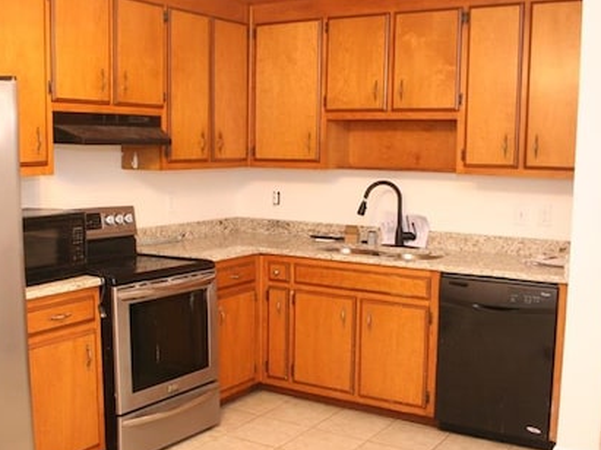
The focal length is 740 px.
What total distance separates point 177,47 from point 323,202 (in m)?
1.42

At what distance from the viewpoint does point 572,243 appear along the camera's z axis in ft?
11.6

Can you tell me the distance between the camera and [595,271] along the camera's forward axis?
3491 mm

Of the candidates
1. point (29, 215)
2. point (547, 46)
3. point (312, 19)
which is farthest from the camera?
point (312, 19)

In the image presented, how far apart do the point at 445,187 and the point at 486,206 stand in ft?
0.91

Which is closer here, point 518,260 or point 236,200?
point 518,260

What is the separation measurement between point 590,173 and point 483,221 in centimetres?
97

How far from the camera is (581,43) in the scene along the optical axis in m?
3.60

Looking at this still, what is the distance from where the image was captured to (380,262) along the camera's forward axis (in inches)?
159

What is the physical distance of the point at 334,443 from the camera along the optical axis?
12.6 feet

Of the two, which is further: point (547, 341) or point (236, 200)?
point (236, 200)

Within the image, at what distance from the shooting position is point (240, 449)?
12.2 ft

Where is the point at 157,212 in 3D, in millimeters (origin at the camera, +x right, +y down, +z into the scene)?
(-881, -76, 4555)

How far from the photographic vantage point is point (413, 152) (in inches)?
181

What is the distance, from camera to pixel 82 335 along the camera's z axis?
3321mm

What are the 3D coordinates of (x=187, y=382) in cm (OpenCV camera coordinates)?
(-58, 81, 379)

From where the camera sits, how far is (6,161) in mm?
2665

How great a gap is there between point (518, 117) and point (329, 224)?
1476 millimetres

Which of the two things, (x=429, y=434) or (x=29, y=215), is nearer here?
(x=29, y=215)

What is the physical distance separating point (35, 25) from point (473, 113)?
2.27 m

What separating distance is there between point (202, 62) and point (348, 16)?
2.95 ft

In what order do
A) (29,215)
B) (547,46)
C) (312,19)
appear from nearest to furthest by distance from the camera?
(29,215), (547,46), (312,19)

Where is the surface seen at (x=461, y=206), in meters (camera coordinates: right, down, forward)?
(0.96, -0.11, 4.45)
